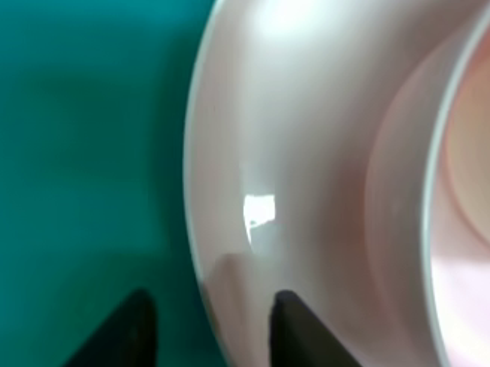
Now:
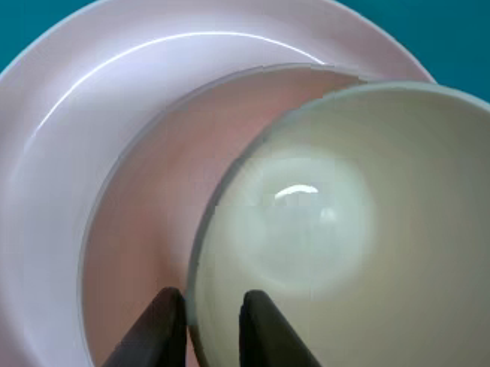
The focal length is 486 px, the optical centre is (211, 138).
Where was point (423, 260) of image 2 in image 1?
out of view
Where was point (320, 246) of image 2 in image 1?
out of view
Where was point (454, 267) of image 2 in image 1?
out of view
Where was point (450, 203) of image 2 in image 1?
out of view
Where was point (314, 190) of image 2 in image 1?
out of view
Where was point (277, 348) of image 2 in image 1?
on the gripper
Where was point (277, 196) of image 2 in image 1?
out of view
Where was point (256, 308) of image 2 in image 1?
on the gripper
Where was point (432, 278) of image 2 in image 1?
out of view
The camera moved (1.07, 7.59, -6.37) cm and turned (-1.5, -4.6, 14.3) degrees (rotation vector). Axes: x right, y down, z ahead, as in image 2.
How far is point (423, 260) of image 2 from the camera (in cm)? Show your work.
In image 1: out of view, so can't triangulate
Depth ≈ 12.5 cm
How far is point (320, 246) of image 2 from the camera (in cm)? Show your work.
In image 1: out of view, so can't triangulate
Depth ≈ 15.4 cm
